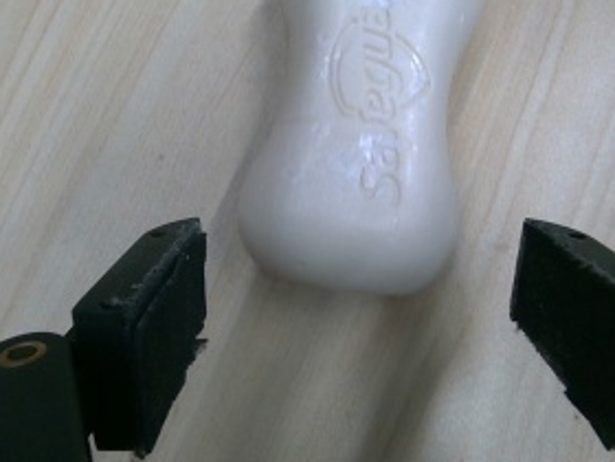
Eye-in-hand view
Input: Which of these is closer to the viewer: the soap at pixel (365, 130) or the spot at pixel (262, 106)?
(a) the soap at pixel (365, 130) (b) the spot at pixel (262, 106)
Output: a
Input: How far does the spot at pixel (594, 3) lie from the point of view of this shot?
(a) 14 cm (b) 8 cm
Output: a
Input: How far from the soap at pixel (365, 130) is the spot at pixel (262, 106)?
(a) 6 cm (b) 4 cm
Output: b
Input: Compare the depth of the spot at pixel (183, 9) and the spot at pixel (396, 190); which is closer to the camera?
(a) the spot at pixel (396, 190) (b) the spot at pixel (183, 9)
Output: a
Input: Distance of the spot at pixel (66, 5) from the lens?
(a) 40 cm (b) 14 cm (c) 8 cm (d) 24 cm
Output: b
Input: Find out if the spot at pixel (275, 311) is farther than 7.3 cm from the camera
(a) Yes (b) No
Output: a
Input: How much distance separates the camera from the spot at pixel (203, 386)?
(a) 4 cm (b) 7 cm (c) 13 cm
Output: c
